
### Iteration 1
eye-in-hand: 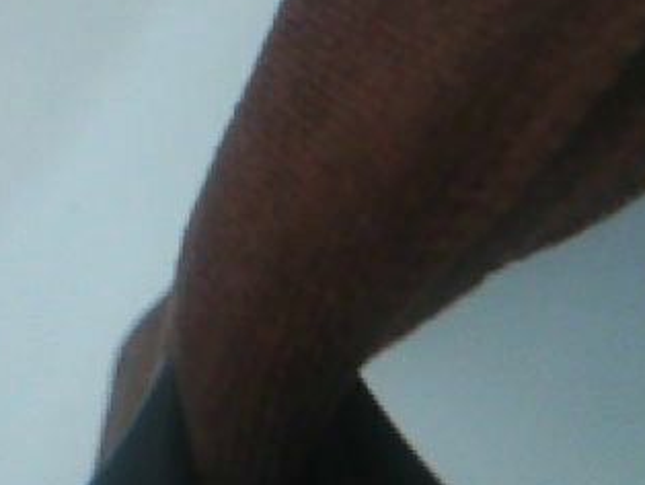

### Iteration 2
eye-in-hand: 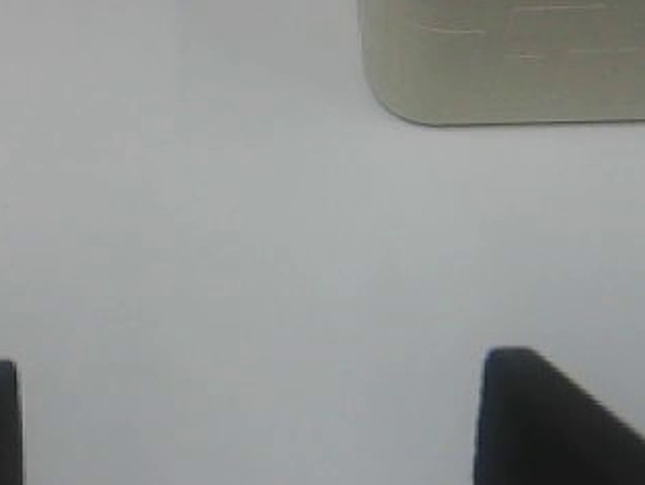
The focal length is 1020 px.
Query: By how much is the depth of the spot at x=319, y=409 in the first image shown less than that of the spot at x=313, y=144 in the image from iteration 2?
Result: 14.3 inches.
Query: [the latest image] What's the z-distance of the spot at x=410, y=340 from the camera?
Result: Around 16.1 inches.
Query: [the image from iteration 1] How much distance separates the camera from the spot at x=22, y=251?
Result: Around 15.3 inches.
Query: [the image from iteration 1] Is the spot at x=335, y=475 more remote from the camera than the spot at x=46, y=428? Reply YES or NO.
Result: NO.
